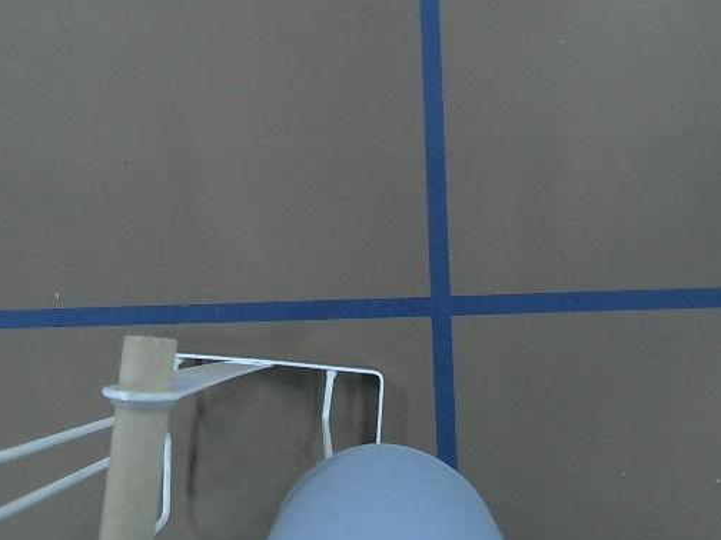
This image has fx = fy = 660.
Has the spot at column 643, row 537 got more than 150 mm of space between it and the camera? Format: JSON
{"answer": true}
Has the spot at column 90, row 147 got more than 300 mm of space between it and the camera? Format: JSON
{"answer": true}
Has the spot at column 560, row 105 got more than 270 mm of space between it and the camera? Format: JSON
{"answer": true}
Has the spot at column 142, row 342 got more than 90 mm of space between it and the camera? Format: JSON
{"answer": true}
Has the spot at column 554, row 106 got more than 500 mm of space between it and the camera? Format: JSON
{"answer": false}
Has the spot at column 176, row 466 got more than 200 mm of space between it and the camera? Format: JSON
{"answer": true}
